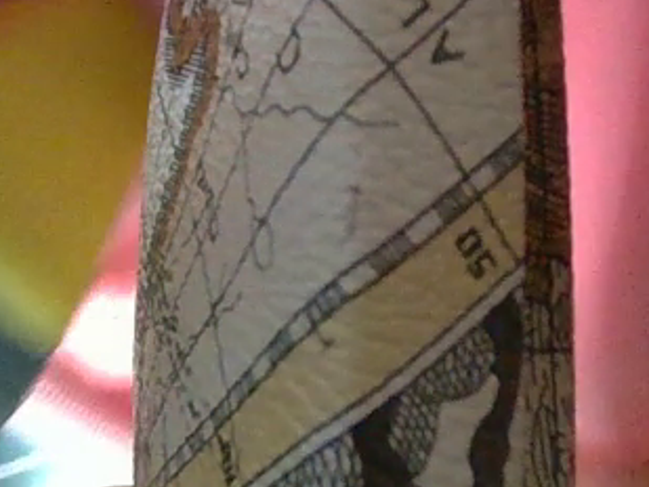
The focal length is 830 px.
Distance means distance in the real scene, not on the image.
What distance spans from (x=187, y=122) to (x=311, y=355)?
0.082ft

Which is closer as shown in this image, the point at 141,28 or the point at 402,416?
the point at 402,416

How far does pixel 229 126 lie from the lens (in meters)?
0.07

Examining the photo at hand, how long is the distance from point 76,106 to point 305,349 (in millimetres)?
48

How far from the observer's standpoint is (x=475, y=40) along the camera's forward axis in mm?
60

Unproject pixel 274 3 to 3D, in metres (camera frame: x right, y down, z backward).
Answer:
(-0.004, -0.019, -0.065)

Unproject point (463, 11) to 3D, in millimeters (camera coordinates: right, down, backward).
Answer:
(10, -17, -60)

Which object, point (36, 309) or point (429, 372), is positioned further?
point (36, 309)

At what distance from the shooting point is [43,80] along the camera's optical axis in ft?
0.30

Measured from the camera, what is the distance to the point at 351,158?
6.0 cm

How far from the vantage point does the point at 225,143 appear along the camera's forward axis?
0.07 metres

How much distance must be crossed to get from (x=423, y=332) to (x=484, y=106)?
0.055 feet

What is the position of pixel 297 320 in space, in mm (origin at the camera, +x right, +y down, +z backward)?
(-2, 6, -61)

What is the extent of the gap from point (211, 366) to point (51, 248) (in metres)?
0.04

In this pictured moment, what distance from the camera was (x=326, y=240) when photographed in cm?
6.0

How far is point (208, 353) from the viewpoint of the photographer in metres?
0.07

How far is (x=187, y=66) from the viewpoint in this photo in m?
0.07

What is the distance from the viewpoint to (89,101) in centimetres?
9.5

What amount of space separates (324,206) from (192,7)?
0.03m

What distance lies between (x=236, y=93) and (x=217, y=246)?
0.50 inches
